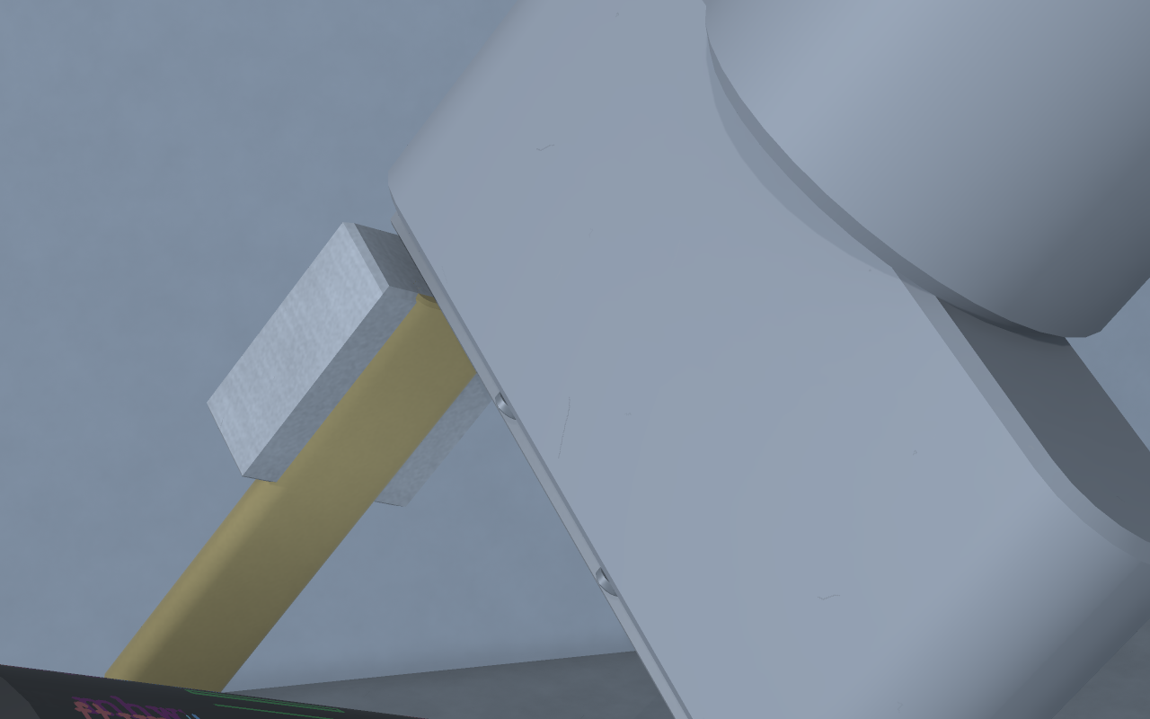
Please tell me the depth of the spot at <763, 361> as seen from the camera. Answer in a sentence.
The image puts the spot at <763, 361> at a depth of 15.6 inches.
the depth at the spot at <1127, 709>? Tell me briefly.
The depth of the spot at <1127, 709> is 138.3 inches.
Less than 70 inches from the camera: is that where the spot at <421, 533> is? Answer yes or no.
No.
What distance separates the spot at <457, 106> from the camera? Answer in a sentence.
Judging by eye, the spot at <457, 106> is 17.6 inches from the camera.
Which one's further back, the spot at <1092, 545> or the spot at <89, 625>? Answer in a sentence.
Of the spot at <1092, 545> and the spot at <89, 625>, the more distant from the viewpoint is the spot at <89, 625>.
Are the camera and the spot at <1045, 510> separated by more than 30 inches? Answer yes or no.
No.
I want to know how far the spot at <1092, 545> is from the spot at <89, 625>. Answer in a sentence.
The spot at <1092, 545> and the spot at <89, 625> are 126.4 inches apart.
